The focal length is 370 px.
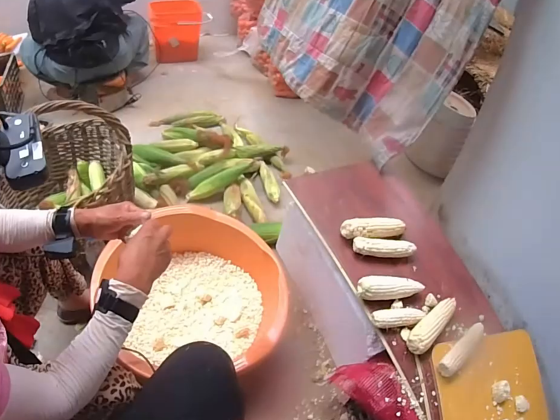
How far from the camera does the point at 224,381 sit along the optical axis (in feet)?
1.69

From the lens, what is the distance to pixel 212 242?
43.47 inches

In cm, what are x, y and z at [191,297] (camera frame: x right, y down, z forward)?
(-24.7, 24.8, 100.5)

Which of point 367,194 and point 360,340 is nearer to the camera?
point 360,340

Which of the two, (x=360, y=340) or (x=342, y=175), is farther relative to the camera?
(x=342, y=175)

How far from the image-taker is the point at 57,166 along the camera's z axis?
1.18 meters

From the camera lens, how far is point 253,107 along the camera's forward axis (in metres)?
1.90

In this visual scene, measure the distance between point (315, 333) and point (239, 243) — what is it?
0.35 meters

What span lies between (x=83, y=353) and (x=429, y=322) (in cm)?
72.5

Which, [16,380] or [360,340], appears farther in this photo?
[360,340]

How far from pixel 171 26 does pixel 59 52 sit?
0.81m

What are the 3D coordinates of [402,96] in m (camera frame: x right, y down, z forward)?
(0.409, -0.362, 1.102)

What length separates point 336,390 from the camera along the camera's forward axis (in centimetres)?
94.5

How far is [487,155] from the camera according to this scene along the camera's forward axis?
3.365 ft

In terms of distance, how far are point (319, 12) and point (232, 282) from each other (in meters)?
0.98

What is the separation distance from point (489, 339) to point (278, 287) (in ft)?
1.95

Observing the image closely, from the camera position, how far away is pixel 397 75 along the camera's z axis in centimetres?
110.9

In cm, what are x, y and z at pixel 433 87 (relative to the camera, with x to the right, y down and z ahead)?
(49.5, -37.8, 103.3)

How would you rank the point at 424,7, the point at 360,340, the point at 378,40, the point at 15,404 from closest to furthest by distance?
the point at 15,404
the point at 360,340
the point at 424,7
the point at 378,40

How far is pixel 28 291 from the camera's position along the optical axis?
0.63m

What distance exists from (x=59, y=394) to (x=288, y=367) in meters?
0.71

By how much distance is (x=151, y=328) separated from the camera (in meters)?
0.91

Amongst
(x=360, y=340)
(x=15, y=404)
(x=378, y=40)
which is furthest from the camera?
(x=378, y=40)
